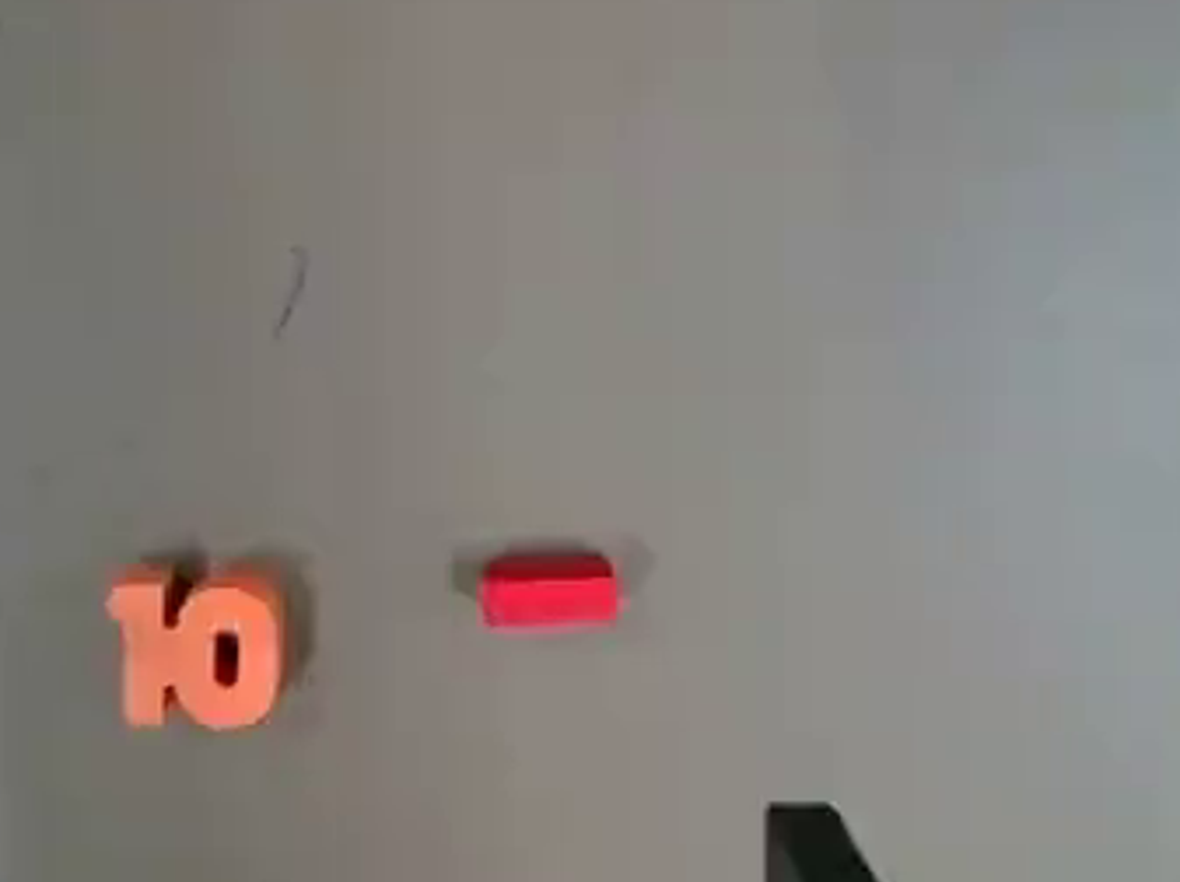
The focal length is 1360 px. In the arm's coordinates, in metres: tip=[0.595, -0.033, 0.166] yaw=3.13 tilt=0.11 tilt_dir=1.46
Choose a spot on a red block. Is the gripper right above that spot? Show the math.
Red block: pixel (537, 586)
Going straight down, the gripper lands at: (425, 417)
Error right in the picture ≈ 0.025 m
Error up in the picture ≈ -0.039 m
Picture right, in the arm's axes = (cos(yaw), sin(yaw)) = (cos(3.13), sin(3.13)) = (-1.000, 0.012)
Picture up, in the arm's axes = (-sin(yaw), cos(yaw)) = (-0.012, -1.000)
Move = error right * picture right + error up * picture up = 0.025 * (-1.000, 0.012) + (-0.039) * (-0.012, -1.000) = (-0.025, 0.039) m
Target = tip + move = (0.595, -0.033) + (-0.025, 0.039) = (0.570, 0.006) m
Length of the move = sqrt((-0.025)^2 + 0.039^2) = 0.046 m
Lined up (within 0.02 m)? 0.046 >= 0.02, so no
